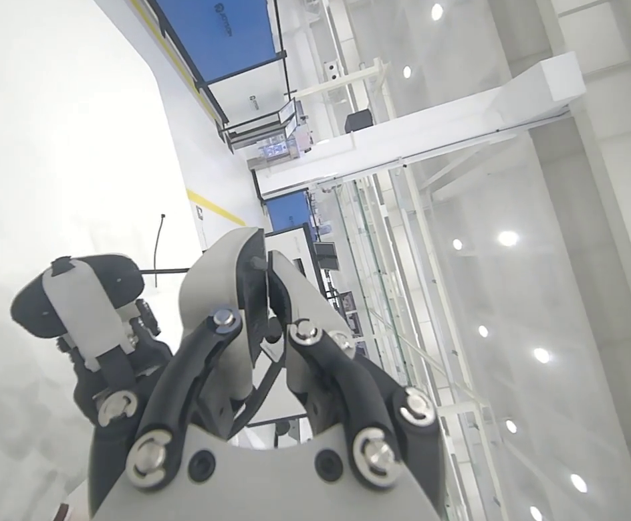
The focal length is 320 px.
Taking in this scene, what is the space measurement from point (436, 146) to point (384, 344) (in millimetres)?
3239

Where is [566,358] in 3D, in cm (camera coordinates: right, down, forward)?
(228.2, 89.6, 319.1)

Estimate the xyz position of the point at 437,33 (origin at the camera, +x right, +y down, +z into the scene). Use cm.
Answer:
(133.1, -253.8, 352.5)

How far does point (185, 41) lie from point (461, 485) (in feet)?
20.988

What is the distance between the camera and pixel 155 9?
1.863 meters

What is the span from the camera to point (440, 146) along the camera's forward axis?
122.04 inches

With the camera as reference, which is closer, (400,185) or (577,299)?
(577,299)

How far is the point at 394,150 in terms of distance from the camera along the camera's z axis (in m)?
3.109

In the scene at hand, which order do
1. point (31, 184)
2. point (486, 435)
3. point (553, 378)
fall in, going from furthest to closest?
point (486, 435), point (553, 378), point (31, 184)

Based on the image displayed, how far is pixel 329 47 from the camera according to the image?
14.296 feet

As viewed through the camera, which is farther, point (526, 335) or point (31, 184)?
point (526, 335)

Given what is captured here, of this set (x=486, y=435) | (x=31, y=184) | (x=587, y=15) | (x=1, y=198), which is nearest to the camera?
(x=1, y=198)

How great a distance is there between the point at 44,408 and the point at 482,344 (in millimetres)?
4733

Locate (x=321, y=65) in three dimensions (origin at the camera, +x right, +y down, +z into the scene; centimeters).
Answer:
(6.8, -286.2, 438.3)

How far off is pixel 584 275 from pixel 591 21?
1.927m

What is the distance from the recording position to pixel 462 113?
120.21 inches

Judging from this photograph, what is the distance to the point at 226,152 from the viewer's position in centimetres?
342.8

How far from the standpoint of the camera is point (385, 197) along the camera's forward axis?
4.964 m

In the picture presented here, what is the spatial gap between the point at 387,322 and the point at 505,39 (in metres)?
3.783

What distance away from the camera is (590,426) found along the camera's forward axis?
3.097 m

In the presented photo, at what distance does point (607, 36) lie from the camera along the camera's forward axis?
2.314m

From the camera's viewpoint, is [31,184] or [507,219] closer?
[31,184]

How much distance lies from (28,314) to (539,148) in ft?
12.230
